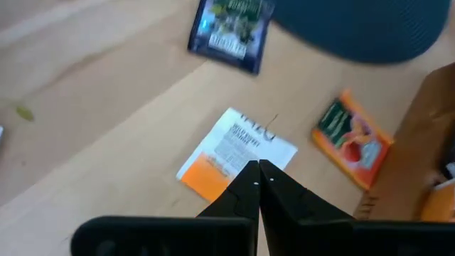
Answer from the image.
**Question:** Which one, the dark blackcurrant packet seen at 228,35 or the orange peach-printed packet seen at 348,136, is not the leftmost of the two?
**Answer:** the orange peach-printed packet

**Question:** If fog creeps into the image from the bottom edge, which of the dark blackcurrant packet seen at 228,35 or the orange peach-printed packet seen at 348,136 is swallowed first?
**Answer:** the orange peach-printed packet

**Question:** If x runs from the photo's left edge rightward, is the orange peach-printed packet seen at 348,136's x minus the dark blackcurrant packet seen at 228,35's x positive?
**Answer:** yes

